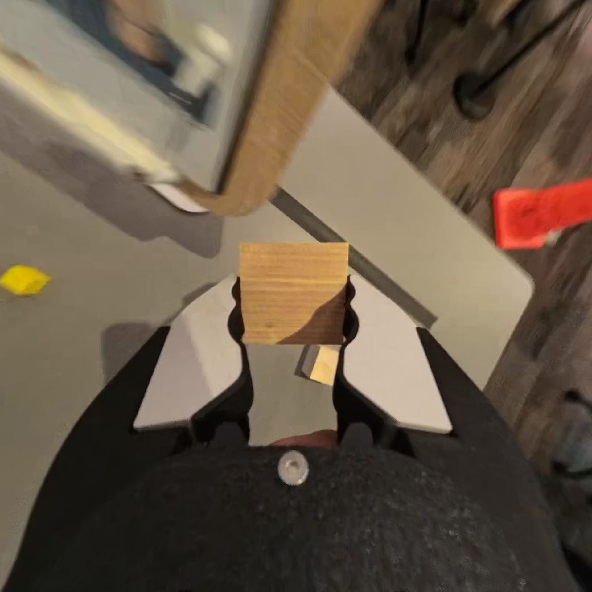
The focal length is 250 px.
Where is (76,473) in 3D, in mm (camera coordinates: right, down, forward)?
(-45, 37, 51)

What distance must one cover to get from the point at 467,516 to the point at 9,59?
0.923 feet

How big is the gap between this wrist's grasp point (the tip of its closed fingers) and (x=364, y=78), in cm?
148.1

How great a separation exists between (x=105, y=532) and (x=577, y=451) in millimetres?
2323

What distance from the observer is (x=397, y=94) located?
3.969 ft

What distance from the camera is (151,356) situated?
7.8cm

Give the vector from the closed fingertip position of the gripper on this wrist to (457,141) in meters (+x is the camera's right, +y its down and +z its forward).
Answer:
(0.835, -0.789, 1.140)

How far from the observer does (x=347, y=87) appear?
1.150m

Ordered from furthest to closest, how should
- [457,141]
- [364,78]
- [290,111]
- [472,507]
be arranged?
[457,141] > [364,78] > [290,111] > [472,507]

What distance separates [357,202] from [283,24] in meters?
0.262

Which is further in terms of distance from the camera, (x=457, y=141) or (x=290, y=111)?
(x=457, y=141)

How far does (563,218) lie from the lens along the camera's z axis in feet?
3.697

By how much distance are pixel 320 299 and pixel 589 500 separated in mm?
2451

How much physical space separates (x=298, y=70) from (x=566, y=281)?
6.735 feet

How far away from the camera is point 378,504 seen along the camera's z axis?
0.045m

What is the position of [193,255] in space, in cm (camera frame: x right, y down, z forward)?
(-12.1, -4.8, 29.4)

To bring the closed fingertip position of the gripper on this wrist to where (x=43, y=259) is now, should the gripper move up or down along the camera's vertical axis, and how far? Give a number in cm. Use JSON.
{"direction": "up", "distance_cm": 2.8}

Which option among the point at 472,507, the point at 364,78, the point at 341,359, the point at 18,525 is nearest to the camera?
the point at 472,507

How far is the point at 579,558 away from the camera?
0.961m

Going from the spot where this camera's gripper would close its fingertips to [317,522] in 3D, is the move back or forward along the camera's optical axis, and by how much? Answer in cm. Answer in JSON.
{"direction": "back", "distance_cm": 10.1}

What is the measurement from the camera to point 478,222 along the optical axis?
1306mm

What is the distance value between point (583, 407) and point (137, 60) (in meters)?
2.325

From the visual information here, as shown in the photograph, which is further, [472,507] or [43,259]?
[43,259]

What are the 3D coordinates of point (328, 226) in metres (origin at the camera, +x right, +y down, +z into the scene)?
(0.044, -0.093, 0.334)

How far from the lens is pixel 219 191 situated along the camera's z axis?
174mm

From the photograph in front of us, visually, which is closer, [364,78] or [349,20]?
[349,20]

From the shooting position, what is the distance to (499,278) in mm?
399
